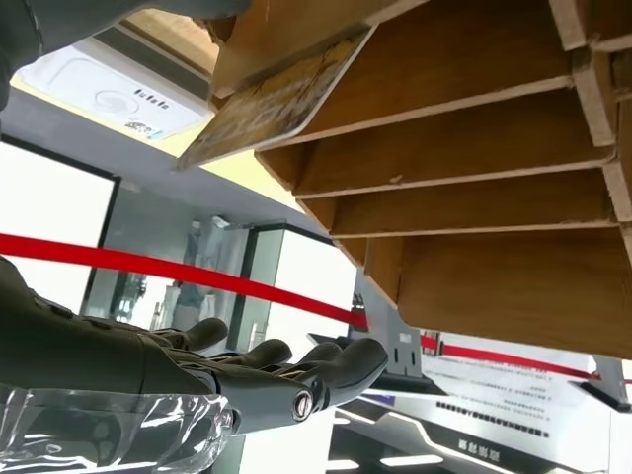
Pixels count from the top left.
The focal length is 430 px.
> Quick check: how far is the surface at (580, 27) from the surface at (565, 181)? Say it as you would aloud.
two inches
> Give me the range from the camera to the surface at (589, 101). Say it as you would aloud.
four inches
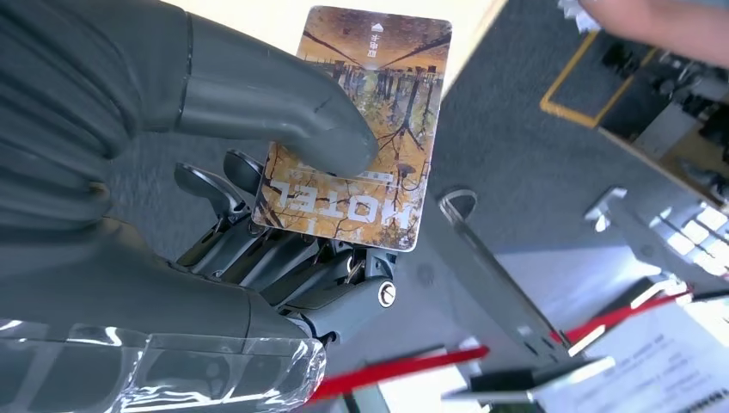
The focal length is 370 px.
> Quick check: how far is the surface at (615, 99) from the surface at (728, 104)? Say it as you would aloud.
twenty inches
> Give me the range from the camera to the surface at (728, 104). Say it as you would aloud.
fifty-one inches
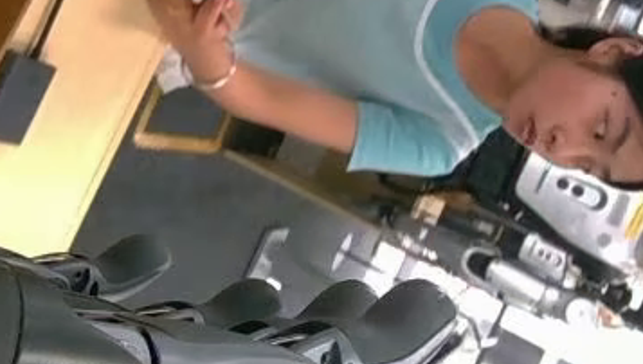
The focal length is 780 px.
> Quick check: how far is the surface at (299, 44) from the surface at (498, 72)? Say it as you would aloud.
ten inches
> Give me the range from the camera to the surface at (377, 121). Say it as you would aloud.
forty inches
